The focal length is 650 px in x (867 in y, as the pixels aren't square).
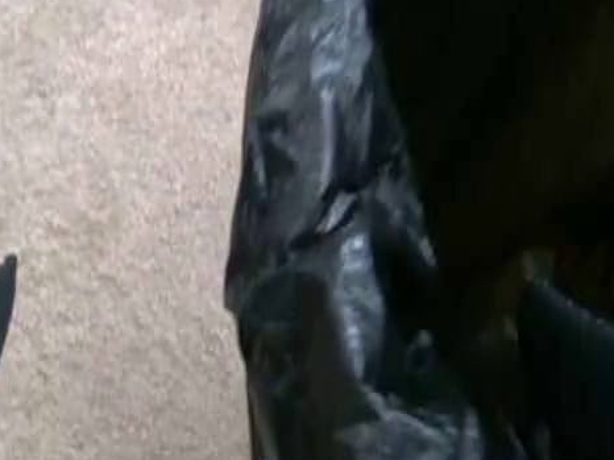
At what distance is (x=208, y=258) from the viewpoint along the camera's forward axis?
38.9 cm

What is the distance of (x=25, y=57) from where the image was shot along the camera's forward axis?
0.41 meters

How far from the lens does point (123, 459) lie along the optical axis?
13.38 inches

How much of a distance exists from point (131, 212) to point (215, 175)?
0.06 metres

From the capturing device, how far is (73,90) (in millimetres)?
407

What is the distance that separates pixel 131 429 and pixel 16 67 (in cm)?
19.7

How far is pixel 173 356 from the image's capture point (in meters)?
0.36

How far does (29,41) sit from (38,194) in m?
0.09

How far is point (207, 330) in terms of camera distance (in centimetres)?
37.4

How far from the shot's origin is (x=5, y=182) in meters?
0.38

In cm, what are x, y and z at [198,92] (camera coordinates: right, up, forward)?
(-7.2, 6.7, 42.4)

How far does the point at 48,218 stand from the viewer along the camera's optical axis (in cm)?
37.5

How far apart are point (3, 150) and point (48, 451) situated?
5.77 inches

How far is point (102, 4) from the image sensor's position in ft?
1.43

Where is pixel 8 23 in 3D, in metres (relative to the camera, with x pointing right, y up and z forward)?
(-0.200, 0.105, 0.416)

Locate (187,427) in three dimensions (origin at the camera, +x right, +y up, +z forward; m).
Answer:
(-0.067, -0.083, 0.352)

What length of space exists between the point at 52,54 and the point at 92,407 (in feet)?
0.60

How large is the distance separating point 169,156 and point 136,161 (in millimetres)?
21
